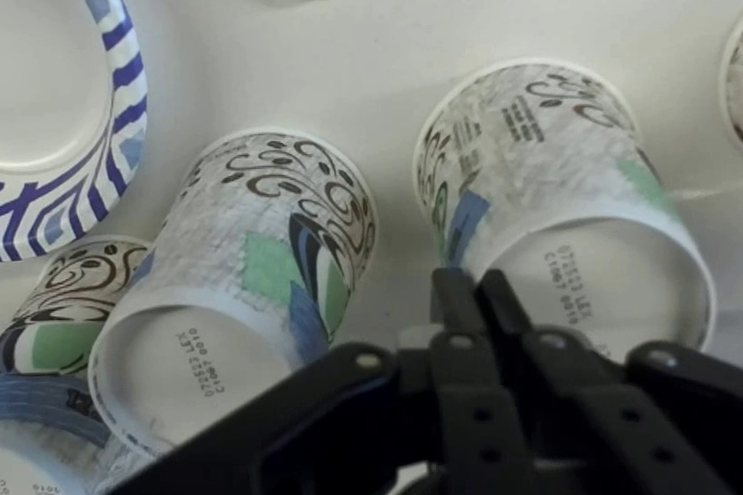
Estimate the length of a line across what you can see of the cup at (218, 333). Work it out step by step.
Physical size ≈ 13.2 cm
Edges: (152, 454), (323, 142)
Size in pixels = sqrt((323 - 152)^2 + (454 - 142)^2) = 356 px
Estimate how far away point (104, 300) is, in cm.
26.5
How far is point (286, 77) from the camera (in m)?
0.261
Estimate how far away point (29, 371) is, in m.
0.229
